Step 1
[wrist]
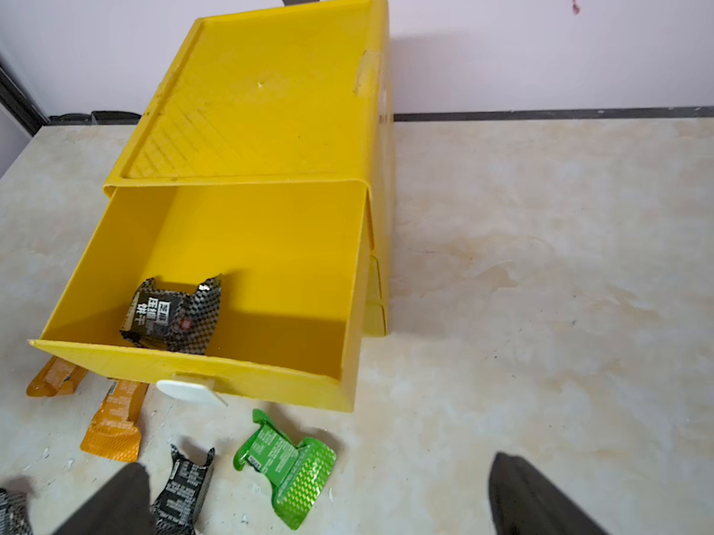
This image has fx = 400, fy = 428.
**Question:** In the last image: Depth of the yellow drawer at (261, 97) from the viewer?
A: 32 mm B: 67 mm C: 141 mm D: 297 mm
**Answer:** D

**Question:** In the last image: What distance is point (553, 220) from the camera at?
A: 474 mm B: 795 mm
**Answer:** A

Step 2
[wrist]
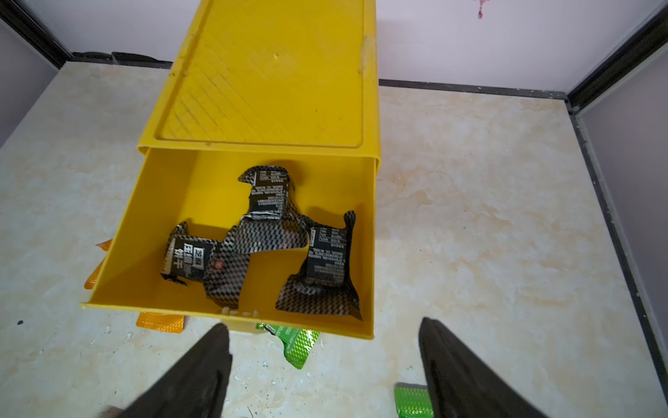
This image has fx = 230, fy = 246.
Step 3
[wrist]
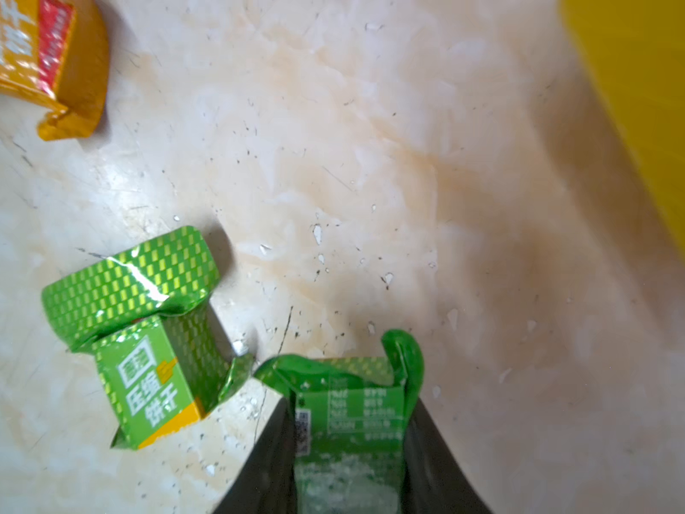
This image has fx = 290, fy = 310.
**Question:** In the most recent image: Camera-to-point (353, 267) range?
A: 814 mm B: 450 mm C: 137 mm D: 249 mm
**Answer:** C

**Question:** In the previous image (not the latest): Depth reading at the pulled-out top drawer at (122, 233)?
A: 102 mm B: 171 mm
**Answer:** B

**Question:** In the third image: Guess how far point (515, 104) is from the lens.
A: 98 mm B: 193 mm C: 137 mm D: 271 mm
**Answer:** C

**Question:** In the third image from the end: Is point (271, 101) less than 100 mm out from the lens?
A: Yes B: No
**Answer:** B

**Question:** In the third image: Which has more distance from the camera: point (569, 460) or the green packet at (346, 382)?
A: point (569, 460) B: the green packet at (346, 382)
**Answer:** A

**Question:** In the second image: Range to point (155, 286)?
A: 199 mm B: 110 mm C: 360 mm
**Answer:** A

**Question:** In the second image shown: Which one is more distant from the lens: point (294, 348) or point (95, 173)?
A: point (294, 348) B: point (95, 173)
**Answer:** B

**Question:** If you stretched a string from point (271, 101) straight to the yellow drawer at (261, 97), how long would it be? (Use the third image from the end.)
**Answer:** 12 mm

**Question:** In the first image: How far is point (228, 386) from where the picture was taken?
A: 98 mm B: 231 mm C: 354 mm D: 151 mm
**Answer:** B

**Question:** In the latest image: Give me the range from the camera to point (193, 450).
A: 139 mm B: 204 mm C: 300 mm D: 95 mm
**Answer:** A

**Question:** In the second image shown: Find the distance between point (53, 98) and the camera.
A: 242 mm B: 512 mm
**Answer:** B

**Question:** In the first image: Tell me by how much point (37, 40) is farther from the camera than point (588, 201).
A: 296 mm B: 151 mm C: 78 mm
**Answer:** B

